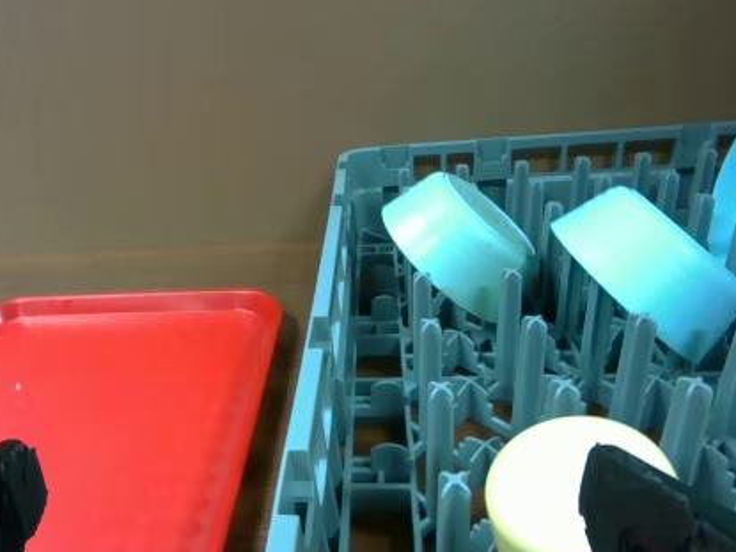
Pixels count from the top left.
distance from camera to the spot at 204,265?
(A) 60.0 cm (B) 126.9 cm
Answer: (A)
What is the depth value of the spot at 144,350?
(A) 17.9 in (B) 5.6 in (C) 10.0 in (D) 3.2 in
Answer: (A)
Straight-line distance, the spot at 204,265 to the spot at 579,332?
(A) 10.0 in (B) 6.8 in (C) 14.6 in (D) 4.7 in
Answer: (C)
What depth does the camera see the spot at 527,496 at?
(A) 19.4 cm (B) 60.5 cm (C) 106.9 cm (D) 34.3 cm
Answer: (A)
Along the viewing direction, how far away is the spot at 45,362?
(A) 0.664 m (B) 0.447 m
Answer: (B)
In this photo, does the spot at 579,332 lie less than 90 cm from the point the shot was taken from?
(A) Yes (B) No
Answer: (A)
